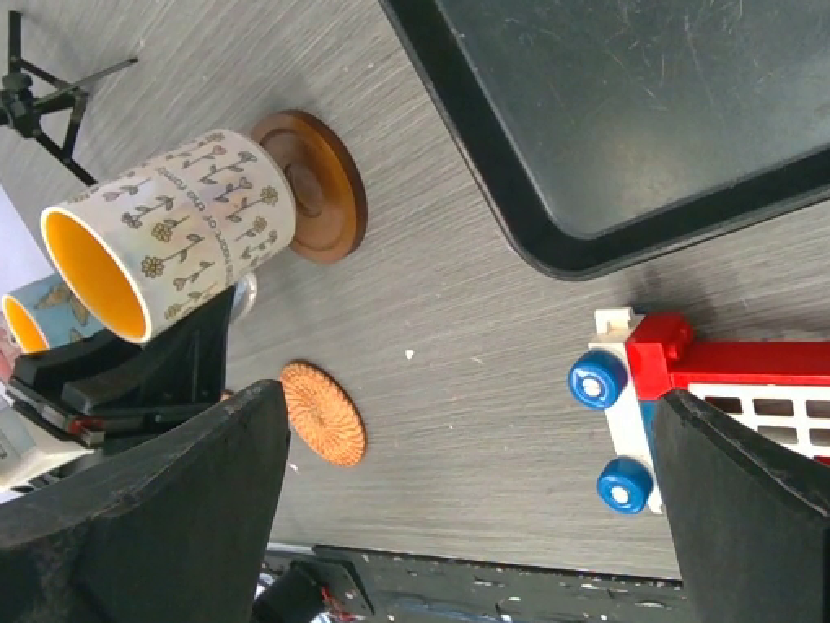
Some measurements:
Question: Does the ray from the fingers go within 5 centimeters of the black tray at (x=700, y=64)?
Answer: No.

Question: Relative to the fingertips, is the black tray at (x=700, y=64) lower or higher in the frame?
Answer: Higher.

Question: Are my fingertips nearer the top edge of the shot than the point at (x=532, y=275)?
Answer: No.

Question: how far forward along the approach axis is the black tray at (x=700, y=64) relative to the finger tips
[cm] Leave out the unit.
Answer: 19.0

